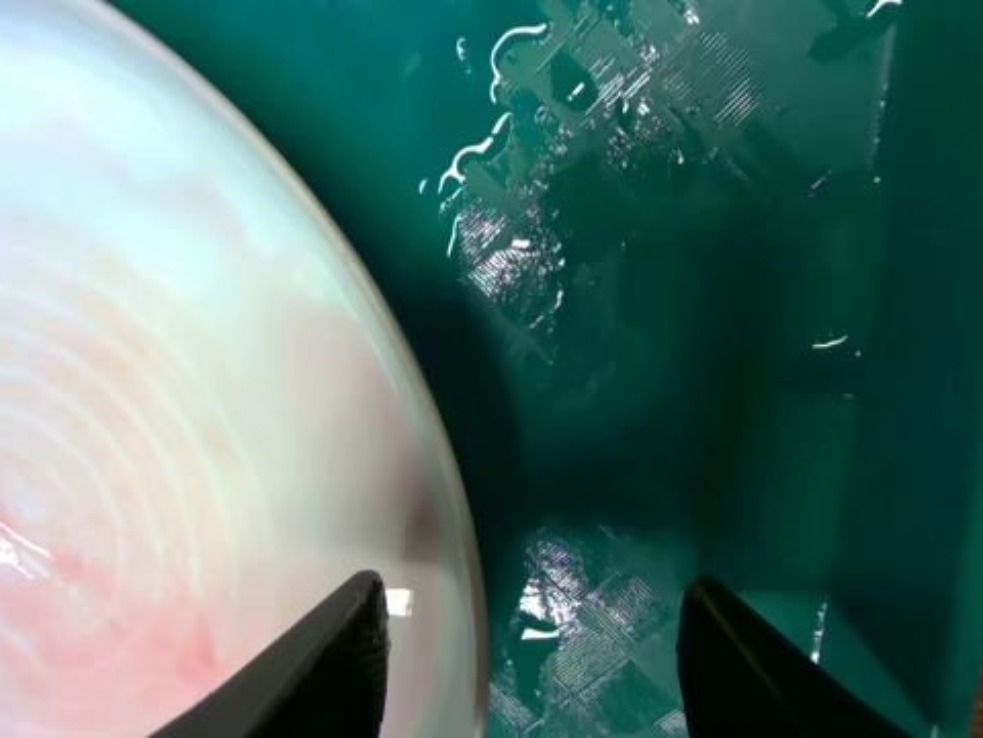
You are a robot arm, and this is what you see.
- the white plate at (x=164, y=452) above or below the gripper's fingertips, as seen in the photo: above
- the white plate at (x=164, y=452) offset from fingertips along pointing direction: 2cm
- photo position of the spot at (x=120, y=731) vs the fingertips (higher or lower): lower
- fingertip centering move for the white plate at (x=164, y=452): left by 6cm and up by 1cm
